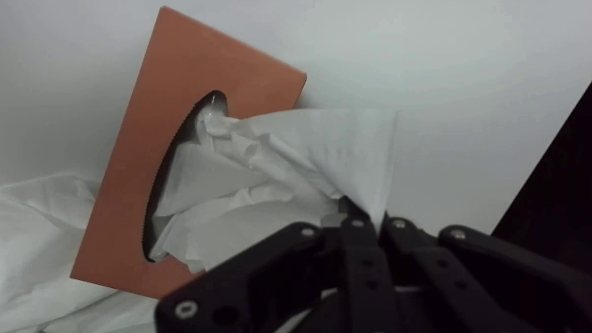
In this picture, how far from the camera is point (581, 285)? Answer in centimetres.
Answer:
9.7
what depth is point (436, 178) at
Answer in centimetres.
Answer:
48.9
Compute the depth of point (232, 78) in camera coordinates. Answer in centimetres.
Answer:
27.2
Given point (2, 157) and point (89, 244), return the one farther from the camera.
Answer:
point (2, 157)
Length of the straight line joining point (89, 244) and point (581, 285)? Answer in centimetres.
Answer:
31.7
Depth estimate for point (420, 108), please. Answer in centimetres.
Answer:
45.1
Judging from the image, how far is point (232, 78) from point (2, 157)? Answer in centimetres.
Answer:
28.7
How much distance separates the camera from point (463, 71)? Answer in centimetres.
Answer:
44.5
